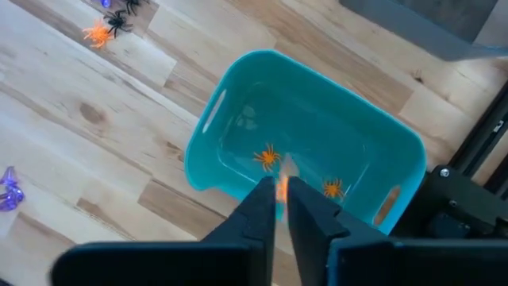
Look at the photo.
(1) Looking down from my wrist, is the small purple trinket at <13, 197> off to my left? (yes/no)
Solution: Yes
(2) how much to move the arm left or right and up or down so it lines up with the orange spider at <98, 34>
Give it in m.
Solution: 0.20 m left, 0.07 m up
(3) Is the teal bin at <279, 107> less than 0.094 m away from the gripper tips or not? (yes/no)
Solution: No
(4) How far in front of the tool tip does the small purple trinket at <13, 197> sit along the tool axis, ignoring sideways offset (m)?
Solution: 0.18 m
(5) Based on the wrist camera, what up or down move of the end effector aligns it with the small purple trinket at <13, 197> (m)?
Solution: 0.12 m down
